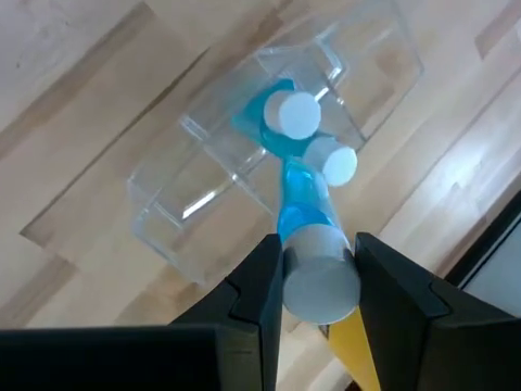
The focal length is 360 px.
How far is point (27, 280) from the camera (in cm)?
22.8
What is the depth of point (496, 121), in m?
0.374
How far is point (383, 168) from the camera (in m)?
0.328
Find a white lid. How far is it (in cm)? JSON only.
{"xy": [330, 156], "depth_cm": 18.3}
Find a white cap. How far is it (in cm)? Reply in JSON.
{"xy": [291, 108], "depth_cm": 16.6}
